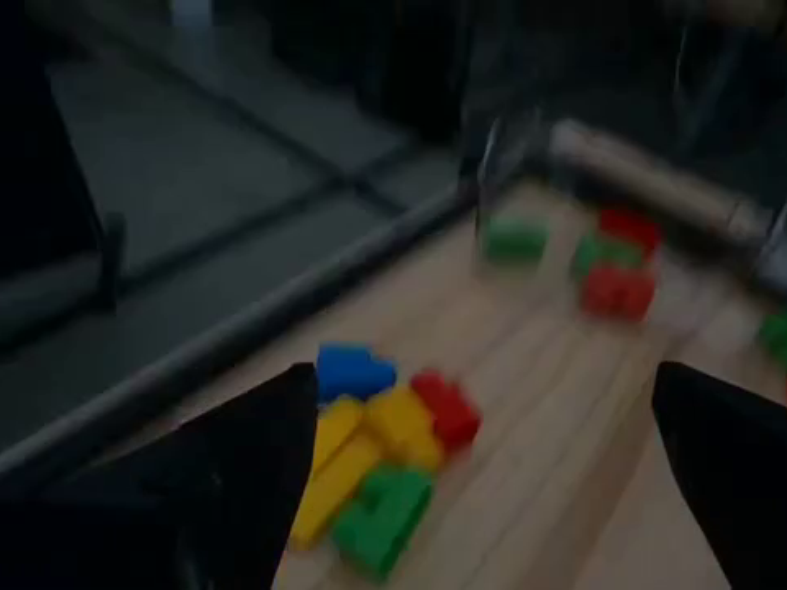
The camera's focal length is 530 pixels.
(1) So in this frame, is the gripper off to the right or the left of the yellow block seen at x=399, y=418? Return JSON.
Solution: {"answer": "right"}
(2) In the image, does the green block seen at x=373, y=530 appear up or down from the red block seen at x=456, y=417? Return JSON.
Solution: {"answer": "down"}
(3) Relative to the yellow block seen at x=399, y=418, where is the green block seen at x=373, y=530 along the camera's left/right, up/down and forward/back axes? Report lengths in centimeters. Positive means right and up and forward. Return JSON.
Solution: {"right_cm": -1.0, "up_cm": -5.1, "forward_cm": -5.5}
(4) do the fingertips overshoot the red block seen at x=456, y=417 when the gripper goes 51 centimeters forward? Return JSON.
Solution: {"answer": true}
